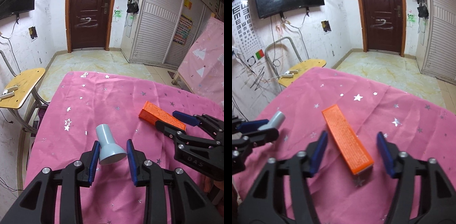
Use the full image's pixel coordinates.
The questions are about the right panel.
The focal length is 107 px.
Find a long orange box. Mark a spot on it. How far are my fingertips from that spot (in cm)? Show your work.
Where the fingertips would meet: pixel (353, 137), depth ≈ 12.9 cm
Long orange box: pixel (347, 139), depth ≈ 11.1 cm
Forward = object depth - fingertip depth = 11.1 - 12.9 = -1.8 cm
Right of the fingertips ≈ -0.6 cm
Down from the fingertips ≈ -0.3 cm
Total distance = √(forward² + right² + down²) = √((-1.8)² + (-0.6)² + (-0.3)²) = 1.9 cm
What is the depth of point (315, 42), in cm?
112.4
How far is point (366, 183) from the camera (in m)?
0.096
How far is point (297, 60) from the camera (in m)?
0.955
